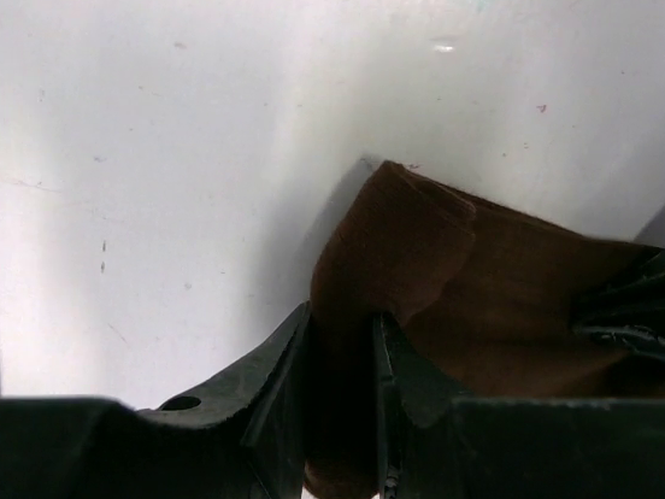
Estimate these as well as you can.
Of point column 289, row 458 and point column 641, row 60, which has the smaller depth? Point column 289, row 458
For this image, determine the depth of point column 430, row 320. 15.8 centimeters
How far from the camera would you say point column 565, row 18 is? 13.1 centimeters
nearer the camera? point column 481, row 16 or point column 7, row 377 Point column 481, row 16
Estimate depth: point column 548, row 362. 16.6 centimeters
